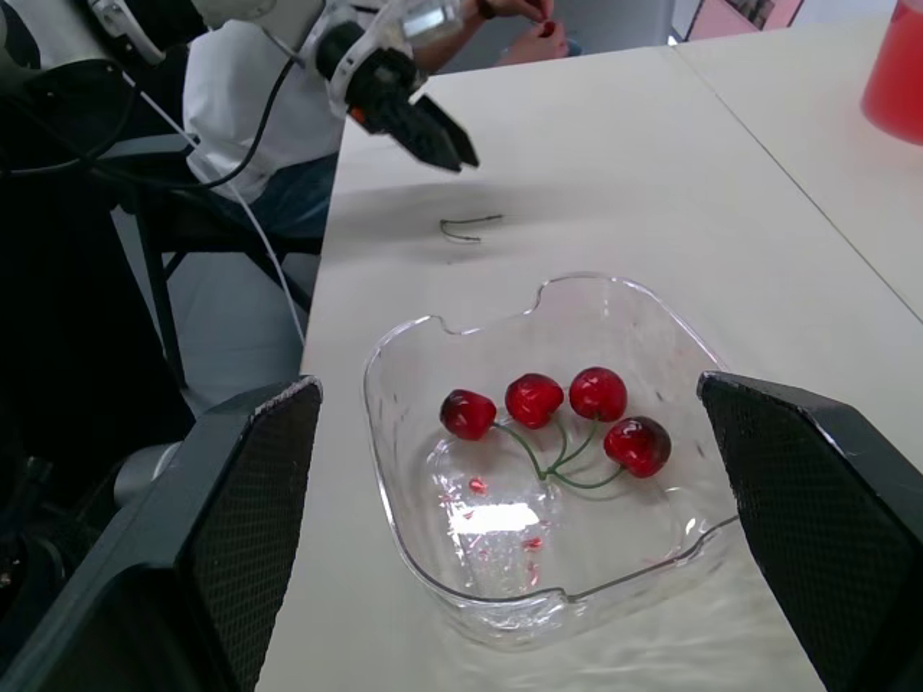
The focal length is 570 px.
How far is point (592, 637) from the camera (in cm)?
24.6
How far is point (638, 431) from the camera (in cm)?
28.7
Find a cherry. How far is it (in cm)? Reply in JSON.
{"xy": [534, 397], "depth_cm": 31.1}
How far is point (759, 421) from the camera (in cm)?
8.5
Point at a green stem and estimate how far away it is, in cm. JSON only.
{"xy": [498, 426], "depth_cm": 31.6}
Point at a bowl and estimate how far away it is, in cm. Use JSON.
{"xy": [530, 561], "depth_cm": 27.3}
